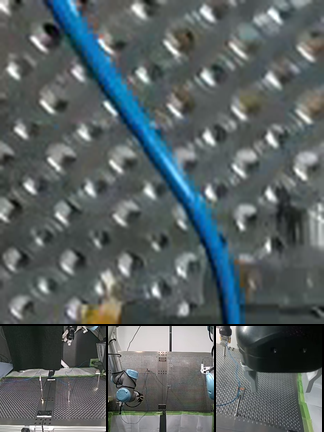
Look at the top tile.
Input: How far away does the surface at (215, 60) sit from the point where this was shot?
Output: 25.9 cm
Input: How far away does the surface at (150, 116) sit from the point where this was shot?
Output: 27.0 cm
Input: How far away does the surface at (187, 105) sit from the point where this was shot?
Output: 27.0 cm
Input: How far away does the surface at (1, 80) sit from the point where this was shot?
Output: 27.1 cm
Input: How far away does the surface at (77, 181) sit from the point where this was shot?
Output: 28.4 cm
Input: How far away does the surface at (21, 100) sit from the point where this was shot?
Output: 27.3 cm
